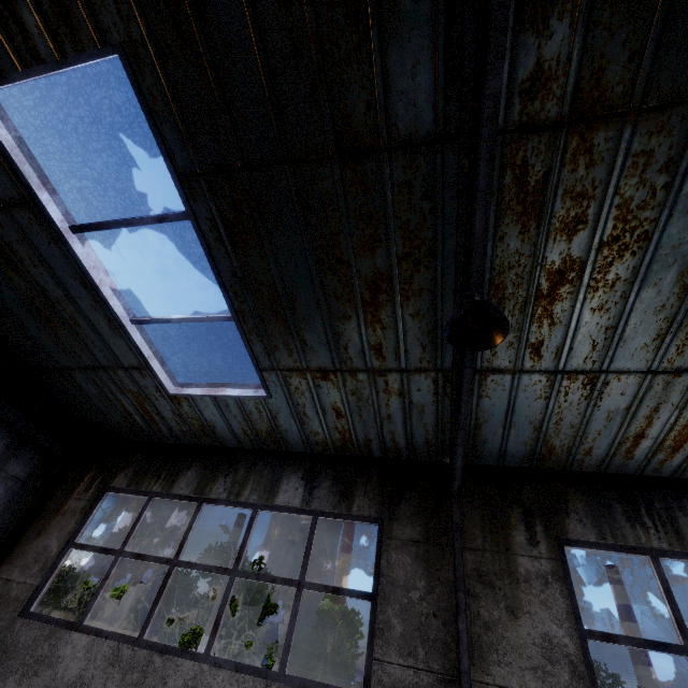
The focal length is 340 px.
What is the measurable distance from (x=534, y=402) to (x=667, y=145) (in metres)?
3.07

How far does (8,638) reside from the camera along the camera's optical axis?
5.21m

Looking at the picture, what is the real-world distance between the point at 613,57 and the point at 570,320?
2.33 meters

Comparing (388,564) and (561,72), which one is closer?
(561,72)

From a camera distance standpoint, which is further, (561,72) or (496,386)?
(496,386)

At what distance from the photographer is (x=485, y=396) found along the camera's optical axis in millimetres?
4781

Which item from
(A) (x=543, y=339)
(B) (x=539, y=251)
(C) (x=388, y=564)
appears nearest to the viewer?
(B) (x=539, y=251)

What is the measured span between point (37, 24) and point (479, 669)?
7974 mm

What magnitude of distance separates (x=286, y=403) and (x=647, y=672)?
119 metres

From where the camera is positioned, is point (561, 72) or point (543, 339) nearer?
point (561, 72)

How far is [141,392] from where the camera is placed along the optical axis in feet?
20.8

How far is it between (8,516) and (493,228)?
30.3 feet

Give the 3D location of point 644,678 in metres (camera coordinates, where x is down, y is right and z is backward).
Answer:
(72.58, 65.13, -74.56)

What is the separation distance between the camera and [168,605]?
2034cm

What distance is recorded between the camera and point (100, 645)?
194 inches

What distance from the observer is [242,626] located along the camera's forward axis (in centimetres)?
2070

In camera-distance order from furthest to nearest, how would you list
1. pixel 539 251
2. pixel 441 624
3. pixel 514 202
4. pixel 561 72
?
pixel 441 624, pixel 539 251, pixel 514 202, pixel 561 72

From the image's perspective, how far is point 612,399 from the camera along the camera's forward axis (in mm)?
4406

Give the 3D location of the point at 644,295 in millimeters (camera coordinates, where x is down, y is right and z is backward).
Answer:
(-499, 3064, -3508)

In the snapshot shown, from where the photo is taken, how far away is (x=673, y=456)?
15.8 feet

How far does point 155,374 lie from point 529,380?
577 centimetres

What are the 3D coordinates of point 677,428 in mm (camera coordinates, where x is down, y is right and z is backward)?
(1104, 4366, -4500)

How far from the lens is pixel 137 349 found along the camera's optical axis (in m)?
5.58
